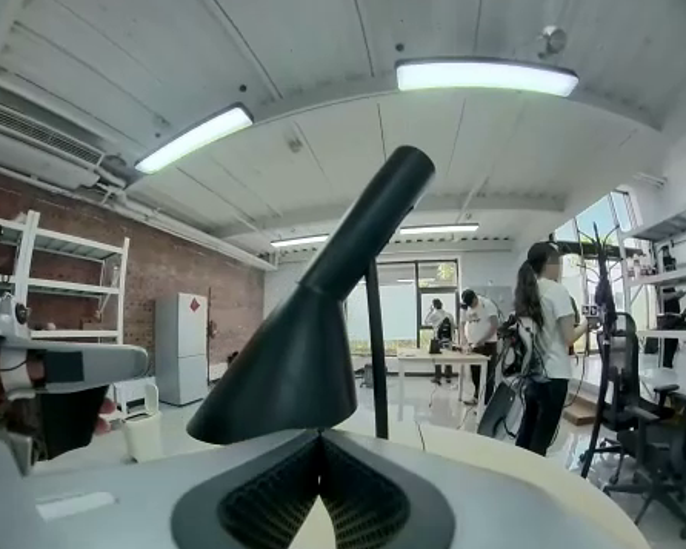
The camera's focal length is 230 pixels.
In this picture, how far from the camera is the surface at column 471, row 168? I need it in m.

Estimated at 2.32m.

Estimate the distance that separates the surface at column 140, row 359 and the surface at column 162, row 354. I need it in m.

Estimated: 3.01m.

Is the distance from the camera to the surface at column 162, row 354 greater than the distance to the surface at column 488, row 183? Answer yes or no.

No

